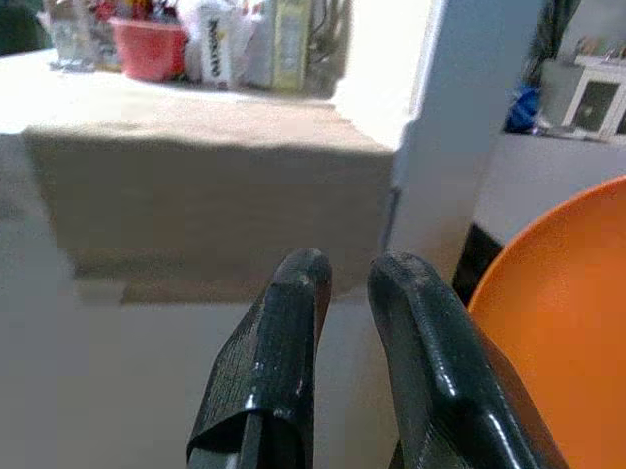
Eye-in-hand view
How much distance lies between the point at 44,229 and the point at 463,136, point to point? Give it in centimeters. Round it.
around 36 cm
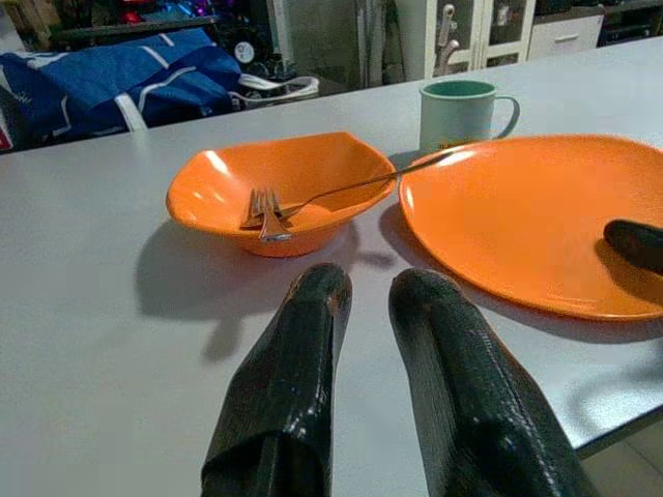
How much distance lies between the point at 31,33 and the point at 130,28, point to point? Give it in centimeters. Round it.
around 21 cm
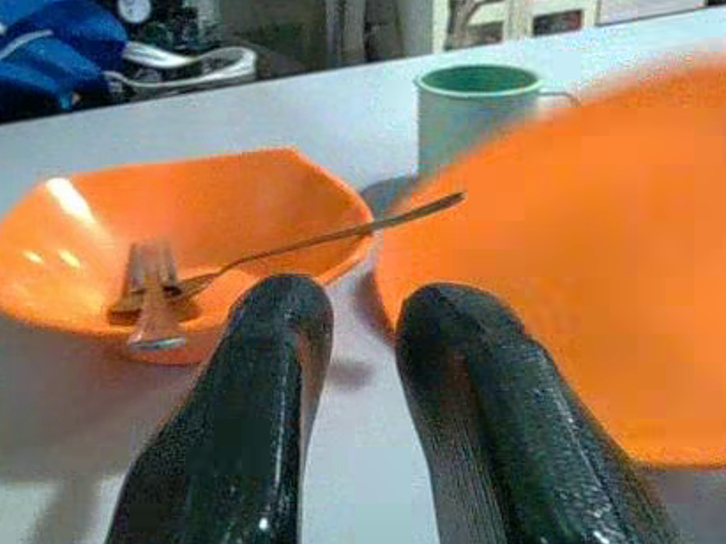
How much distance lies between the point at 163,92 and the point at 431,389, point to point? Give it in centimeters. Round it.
around 81 cm
